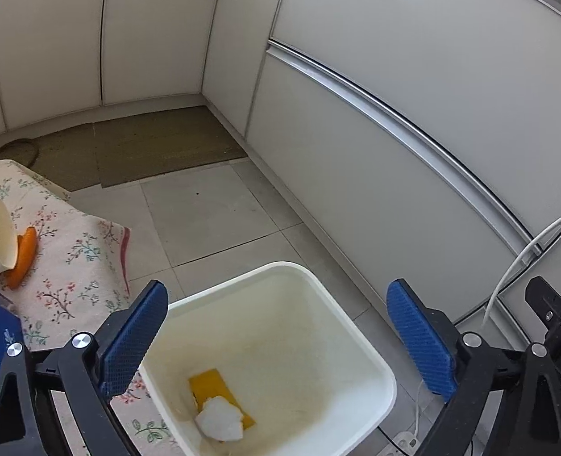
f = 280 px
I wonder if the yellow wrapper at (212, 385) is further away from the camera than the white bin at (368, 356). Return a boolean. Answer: true
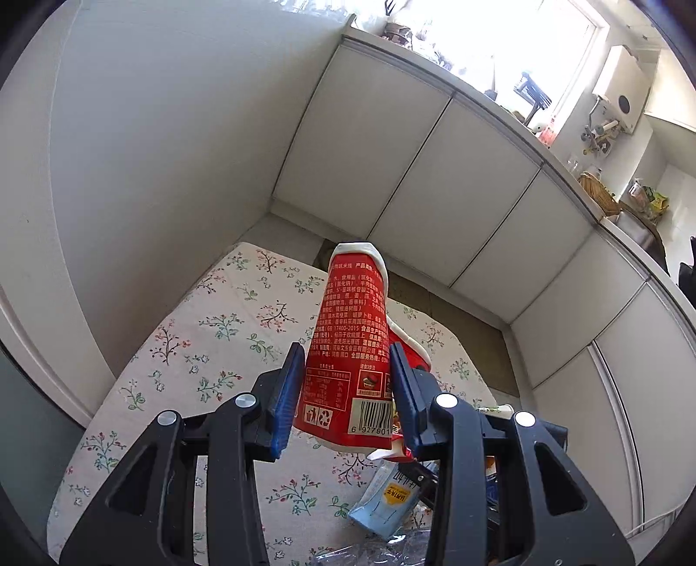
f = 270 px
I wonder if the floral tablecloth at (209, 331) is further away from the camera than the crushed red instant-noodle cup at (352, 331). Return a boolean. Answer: true
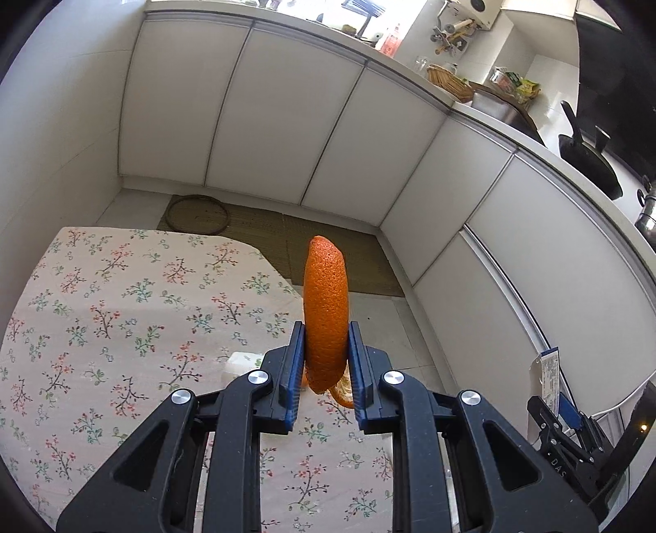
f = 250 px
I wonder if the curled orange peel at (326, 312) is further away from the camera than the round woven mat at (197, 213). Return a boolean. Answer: false
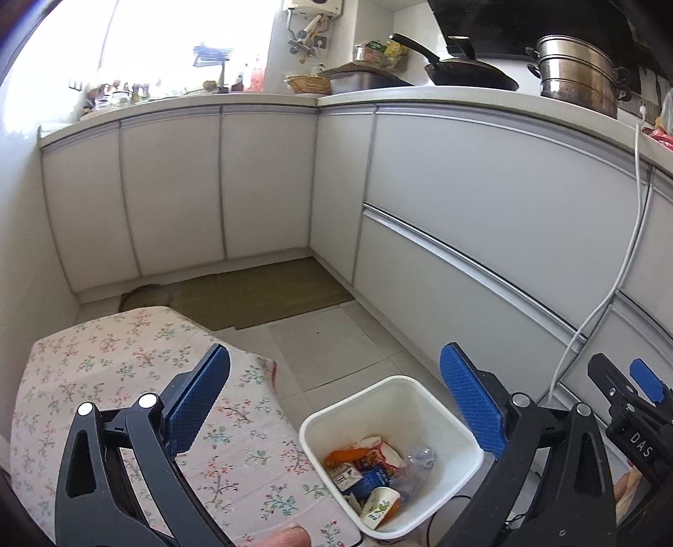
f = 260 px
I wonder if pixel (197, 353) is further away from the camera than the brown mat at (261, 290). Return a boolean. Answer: false
